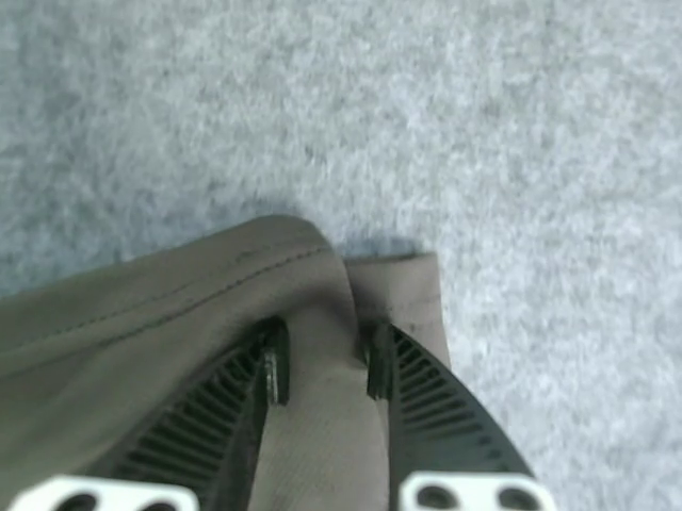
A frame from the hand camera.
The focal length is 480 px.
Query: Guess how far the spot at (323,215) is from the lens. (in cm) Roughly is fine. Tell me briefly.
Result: 13 centimetres from the camera.
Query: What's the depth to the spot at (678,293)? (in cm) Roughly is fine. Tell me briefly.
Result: Depth: 14 centimetres.
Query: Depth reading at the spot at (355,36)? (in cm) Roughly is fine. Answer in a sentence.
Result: It's about 13 centimetres away.
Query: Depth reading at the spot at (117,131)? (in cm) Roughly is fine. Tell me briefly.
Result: Roughly 13 centimetres.
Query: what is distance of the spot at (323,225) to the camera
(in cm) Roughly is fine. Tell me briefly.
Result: Looks like 13 centimetres.
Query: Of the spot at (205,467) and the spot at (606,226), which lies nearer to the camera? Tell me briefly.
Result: The spot at (205,467), it seems.
